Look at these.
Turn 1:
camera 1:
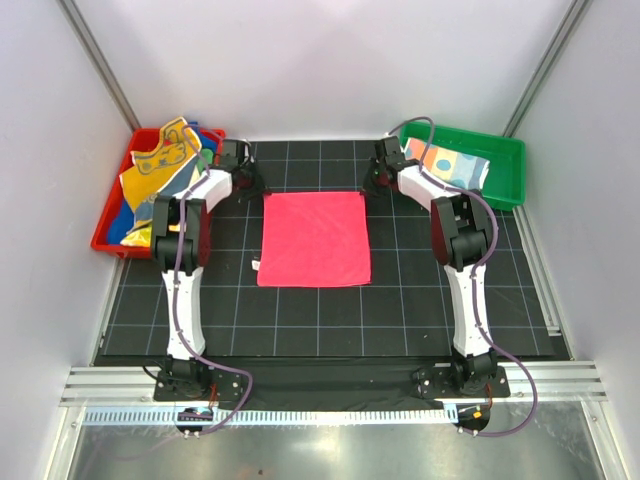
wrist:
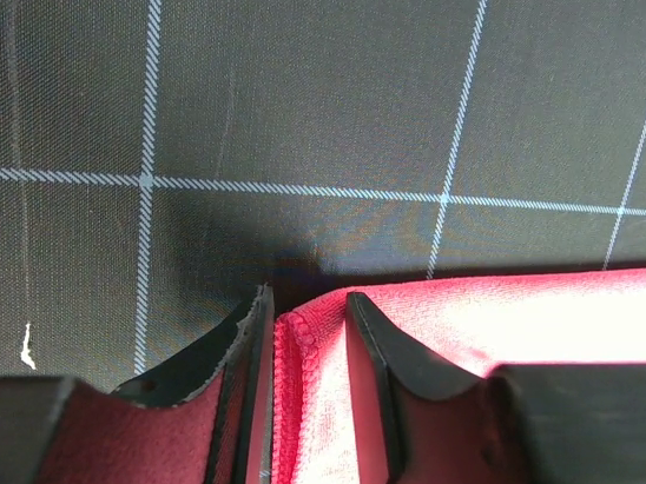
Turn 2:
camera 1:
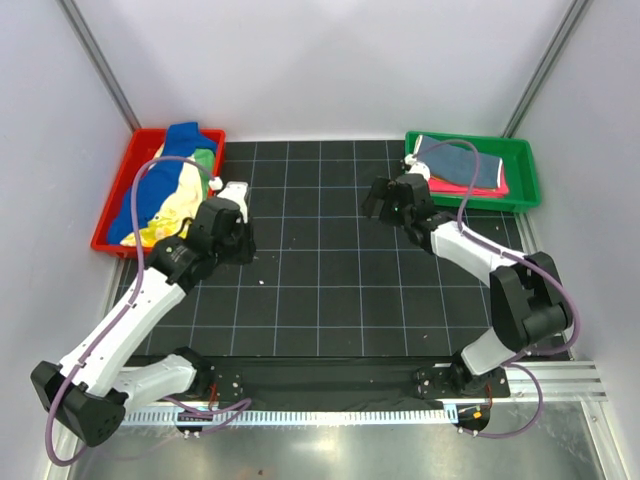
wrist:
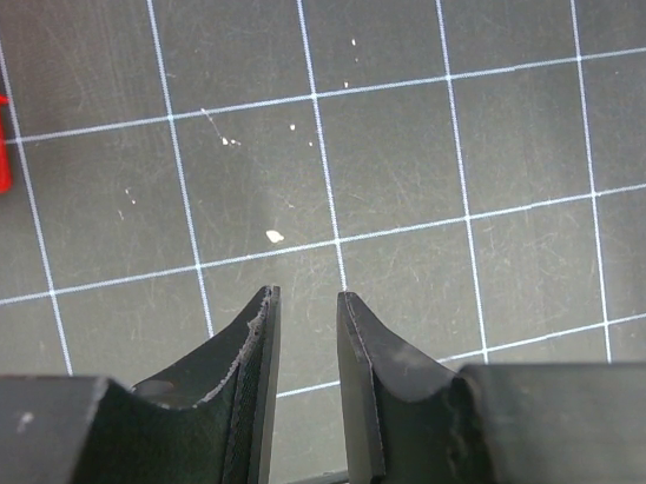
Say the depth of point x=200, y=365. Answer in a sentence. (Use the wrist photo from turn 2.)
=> Point x=200, y=365 sits 8.3 centimetres from the camera.
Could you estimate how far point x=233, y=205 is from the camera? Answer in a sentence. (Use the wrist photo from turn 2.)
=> Point x=233, y=205 sits 33.8 centimetres from the camera.
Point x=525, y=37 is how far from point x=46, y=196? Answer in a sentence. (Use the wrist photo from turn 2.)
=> Measured point to point, point x=46, y=196 and point x=525, y=37 are 37.4 centimetres apart.
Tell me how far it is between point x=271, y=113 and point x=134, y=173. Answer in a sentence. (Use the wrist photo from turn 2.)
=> The straight-line distance between point x=271, y=113 and point x=134, y=173 is 10.7 centimetres.
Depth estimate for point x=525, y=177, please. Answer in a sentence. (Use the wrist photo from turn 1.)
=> The estimated depth of point x=525, y=177 from the camera is 18.5 centimetres.
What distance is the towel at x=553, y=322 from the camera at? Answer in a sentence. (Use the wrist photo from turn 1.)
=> The image puts the towel at x=553, y=322 at a depth of 20.0 centimetres.
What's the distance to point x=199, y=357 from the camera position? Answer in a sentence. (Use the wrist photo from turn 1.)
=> The depth at point x=199, y=357 is 8.8 centimetres.
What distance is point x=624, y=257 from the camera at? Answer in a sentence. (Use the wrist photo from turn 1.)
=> Point x=624, y=257 is at a depth of 22.7 centimetres.
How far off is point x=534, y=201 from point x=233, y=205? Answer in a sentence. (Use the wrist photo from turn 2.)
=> In the real scene, point x=233, y=205 and point x=534, y=201 are separated by 23.6 centimetres, point to point.
